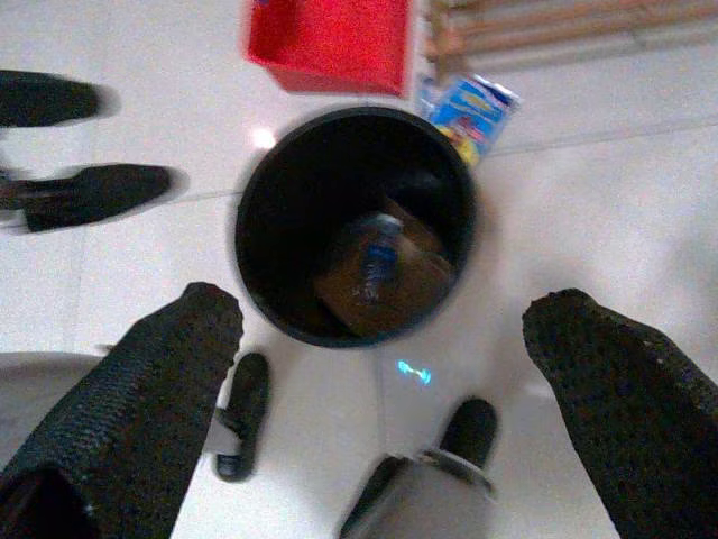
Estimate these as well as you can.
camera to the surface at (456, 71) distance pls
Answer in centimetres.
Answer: about 74.2 cm
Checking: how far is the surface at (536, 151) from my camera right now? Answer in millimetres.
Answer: about 683 mm
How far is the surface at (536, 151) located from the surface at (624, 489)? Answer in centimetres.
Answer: about 68.4 cm
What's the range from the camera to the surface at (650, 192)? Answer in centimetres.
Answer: about 63.4 cm
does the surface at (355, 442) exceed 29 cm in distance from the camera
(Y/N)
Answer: Y
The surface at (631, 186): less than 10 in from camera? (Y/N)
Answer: N
